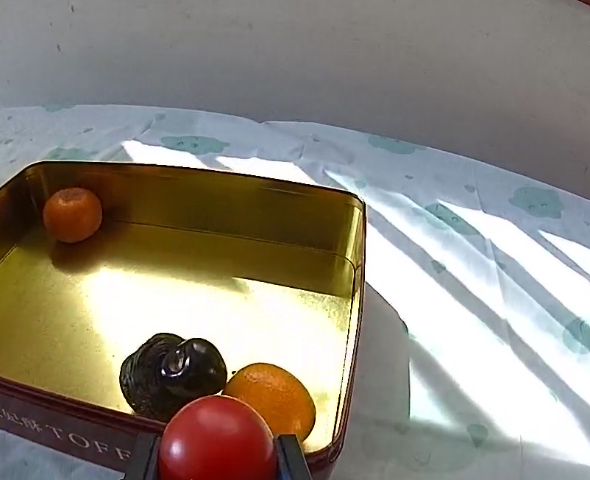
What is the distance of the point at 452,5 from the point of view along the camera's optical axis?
0.48m

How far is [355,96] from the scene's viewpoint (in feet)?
1.90

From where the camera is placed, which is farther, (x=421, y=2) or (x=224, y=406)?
(x=421, y=2)

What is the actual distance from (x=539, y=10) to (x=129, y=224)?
0.53 metres

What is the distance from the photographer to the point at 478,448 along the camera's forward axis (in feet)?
0.63

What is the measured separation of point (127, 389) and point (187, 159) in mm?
270

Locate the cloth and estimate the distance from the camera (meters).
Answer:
(549, 347), 0.254 meters

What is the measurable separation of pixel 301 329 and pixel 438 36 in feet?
1.46

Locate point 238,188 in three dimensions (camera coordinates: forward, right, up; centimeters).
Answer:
(28.4, -3.5, 3.3)

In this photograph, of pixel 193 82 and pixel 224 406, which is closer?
pixel 224 406

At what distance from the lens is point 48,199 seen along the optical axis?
0.28 metres

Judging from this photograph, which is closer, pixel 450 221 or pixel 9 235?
pixel 9 235

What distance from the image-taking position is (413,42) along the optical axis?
0.52 metres

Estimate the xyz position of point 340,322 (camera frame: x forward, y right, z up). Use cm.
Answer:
(25.2, 2.6, -4.6)

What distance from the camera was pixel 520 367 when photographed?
23.8 centimetres

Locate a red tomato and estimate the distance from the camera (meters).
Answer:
(216, 455), 0.093 meters

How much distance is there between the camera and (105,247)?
0.947ft

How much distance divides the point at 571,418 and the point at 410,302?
123mm

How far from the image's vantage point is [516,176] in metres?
0.44
